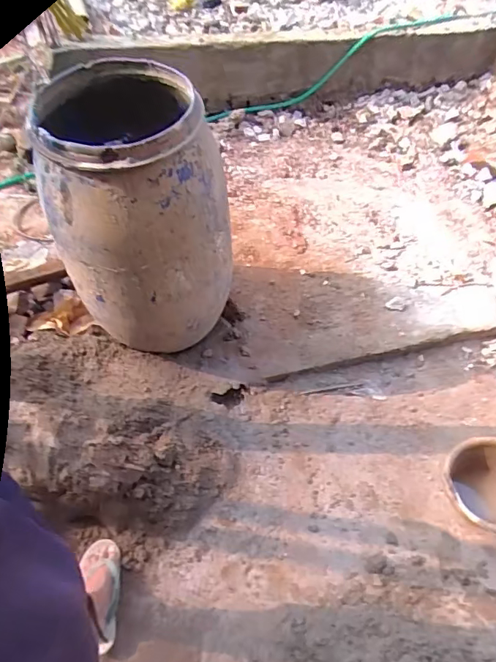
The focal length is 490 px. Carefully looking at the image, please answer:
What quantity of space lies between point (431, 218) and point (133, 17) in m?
1.322

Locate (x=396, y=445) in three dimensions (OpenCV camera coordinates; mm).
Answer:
(459, 355, 1520)

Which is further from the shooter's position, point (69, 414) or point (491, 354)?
point (491, 354)

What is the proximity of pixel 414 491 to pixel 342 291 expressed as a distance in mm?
712

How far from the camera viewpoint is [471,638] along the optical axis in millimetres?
1228

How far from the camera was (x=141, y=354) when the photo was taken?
57.41 inches

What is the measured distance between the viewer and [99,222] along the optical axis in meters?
1.029

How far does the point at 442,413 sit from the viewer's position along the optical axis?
1.594 meters

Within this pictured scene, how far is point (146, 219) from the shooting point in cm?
106.0

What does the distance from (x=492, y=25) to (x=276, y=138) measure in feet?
3.667

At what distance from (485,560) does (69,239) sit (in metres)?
1.362

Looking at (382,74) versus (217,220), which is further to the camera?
(382,74)

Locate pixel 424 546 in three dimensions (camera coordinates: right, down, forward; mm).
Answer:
(493, 601, 1370)

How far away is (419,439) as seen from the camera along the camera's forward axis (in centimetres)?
153.5

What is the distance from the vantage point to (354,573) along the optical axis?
1.310 metres

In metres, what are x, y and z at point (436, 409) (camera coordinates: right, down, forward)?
(0.611, 0.255, 1.593)

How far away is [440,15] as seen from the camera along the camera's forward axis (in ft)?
7.048

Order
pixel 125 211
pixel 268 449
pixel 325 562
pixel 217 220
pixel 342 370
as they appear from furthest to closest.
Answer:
pixel 342 370 > pixel 268 449 > pixel 325 562 > pixel 217 220 > pixel 125 211

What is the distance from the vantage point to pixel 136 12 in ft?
5.440

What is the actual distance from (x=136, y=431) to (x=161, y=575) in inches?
14.71

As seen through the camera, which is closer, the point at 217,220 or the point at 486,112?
the point at 217,220

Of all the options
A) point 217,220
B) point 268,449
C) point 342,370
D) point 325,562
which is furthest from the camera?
point 342,370

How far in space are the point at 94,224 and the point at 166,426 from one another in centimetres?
60.1
